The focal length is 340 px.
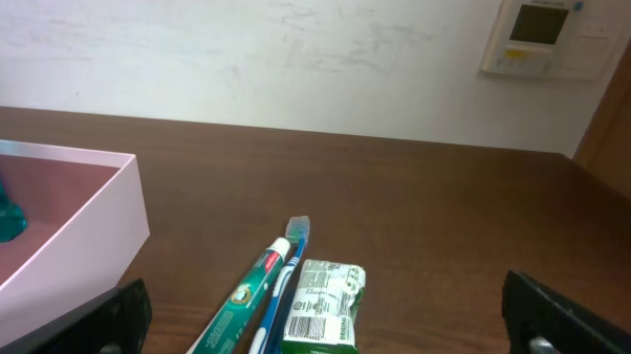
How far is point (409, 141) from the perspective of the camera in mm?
643

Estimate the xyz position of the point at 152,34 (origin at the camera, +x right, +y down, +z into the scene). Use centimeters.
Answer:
(-25.9, -22.8, 53.2)

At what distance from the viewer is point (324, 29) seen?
0.541 m

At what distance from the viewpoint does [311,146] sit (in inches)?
22.66

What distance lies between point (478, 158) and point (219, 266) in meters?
0.495

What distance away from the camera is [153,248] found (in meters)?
0.332

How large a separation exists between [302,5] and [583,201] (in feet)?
1.733

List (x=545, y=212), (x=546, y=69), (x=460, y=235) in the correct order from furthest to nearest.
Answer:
1. (x=546, y=69)
2. (x=545, y=212)
3. (x=460, y=235)

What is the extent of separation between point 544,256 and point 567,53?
38.3cm

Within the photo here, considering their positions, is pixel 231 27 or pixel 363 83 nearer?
pixel 231 27

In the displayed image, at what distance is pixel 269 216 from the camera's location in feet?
1.310

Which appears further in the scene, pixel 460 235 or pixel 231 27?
pixel 231 27

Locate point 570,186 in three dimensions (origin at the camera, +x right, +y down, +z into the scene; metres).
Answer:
(0.421, 0.016, 0.560)

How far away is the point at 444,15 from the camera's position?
53.6 cm

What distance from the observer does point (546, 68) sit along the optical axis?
58.0 cm

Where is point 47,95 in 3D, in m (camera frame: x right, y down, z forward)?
(-0.461, -0.140, 0.574)

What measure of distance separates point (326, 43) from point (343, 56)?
35 mm

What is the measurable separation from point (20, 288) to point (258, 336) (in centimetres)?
14.9

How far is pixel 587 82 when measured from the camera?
1.976 ft

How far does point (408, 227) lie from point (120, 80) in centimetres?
52.0

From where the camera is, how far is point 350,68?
0.574m

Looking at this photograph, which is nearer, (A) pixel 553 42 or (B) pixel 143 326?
(B) pixel 143 326

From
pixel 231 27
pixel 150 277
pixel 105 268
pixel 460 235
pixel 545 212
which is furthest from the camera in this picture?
pixel 231 27
